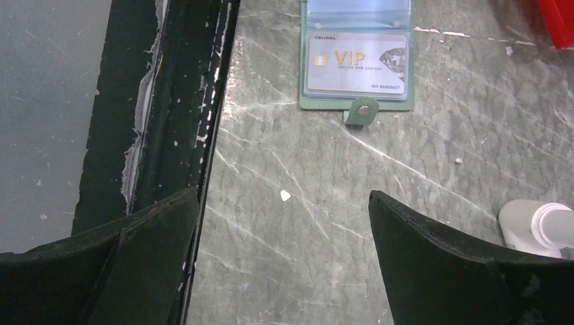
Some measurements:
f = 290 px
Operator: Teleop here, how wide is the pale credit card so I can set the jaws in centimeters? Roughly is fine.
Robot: around 5cm
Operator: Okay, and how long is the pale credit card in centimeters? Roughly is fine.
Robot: around 9cm
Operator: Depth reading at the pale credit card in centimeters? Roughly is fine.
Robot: around 26cm
